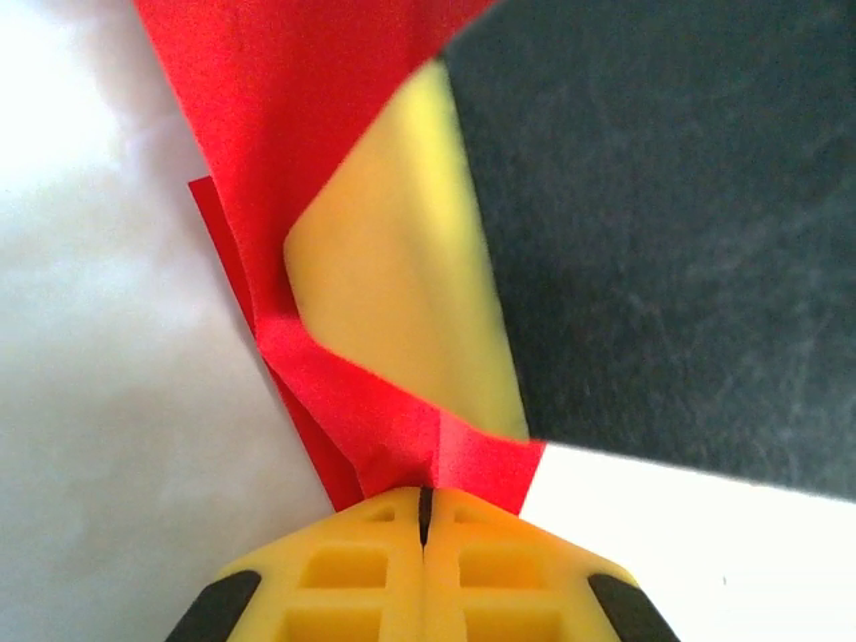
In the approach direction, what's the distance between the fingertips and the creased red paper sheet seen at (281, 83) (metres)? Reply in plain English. Looks like 0.014 m.
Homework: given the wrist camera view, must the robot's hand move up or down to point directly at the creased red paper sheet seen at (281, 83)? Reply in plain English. Shift up, then it points at the creased red paper sheet seen at (281, 83).
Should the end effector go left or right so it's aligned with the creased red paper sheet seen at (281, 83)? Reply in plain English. My answer: left.
